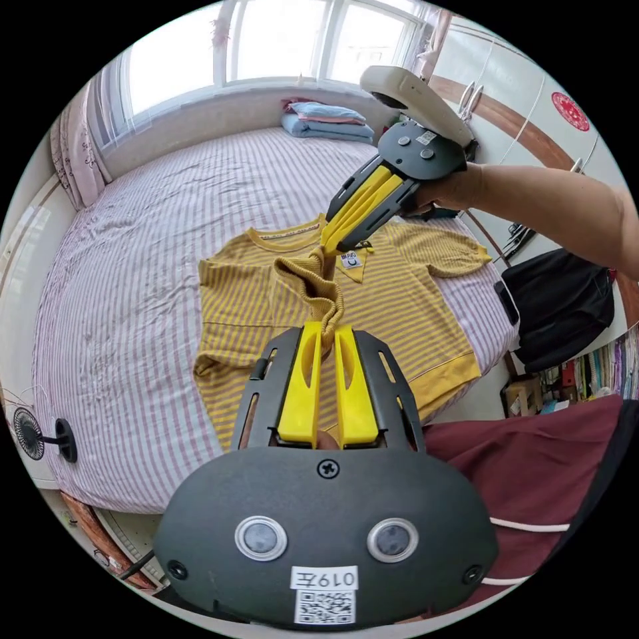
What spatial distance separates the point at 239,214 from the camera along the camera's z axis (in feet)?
1.937

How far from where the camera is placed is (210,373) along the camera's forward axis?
38.6 centimetres

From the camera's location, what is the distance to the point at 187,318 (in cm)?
43.9

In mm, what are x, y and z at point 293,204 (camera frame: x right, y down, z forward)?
(-107, -455, 636)

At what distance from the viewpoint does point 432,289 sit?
0.532 m

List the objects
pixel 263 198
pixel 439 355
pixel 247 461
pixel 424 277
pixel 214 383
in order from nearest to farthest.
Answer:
pixel 247 461 → pixel 214 383 → pixel 439 355 → pixel 424 277 → pixel 263 198

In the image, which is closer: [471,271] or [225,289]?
[225,289]

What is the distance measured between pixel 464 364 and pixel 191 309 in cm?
80.4

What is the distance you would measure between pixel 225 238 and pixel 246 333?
36.3cm

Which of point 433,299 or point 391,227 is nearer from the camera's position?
point 433,299

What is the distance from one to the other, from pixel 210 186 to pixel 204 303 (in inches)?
25.71

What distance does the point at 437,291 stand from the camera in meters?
0.527

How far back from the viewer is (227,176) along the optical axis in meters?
0.678

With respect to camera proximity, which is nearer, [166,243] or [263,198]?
[166,243]

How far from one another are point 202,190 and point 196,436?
3.184 feet

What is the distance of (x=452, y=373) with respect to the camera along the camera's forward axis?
44.4 cm

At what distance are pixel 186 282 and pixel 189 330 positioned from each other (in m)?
0.162

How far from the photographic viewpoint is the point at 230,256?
20.05 inches

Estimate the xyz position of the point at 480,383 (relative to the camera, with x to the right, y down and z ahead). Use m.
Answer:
(1.238, 0.474, 1.094)

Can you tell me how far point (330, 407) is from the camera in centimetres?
38.9

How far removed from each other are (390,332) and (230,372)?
0.416 meters

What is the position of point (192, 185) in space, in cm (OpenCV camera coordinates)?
(-64.7, -68.3, 64.4)

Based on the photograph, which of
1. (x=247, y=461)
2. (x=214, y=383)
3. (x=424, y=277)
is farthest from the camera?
(x=424, y=277)
